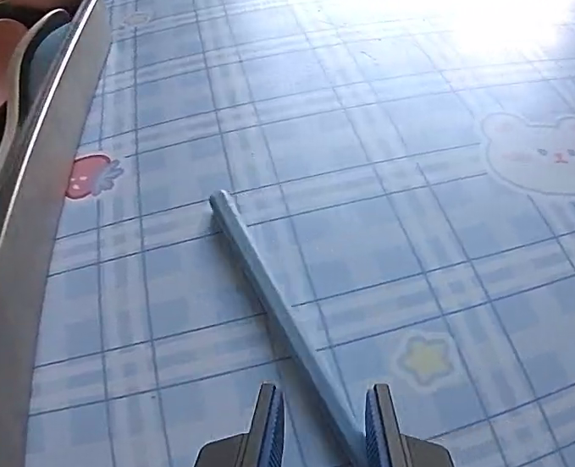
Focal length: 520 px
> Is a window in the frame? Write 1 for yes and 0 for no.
0
> how far away is point x=346, y=164 from point x=29, y=81
In millimeters, please.
Around 145 mm.
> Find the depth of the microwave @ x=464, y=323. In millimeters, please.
I'd need a view that shows the microwave, and this one doesn't.
> For this photo, is point x=328, y=42 or point x=479, y=264 closer to the camera?
Point x=479, y=264.
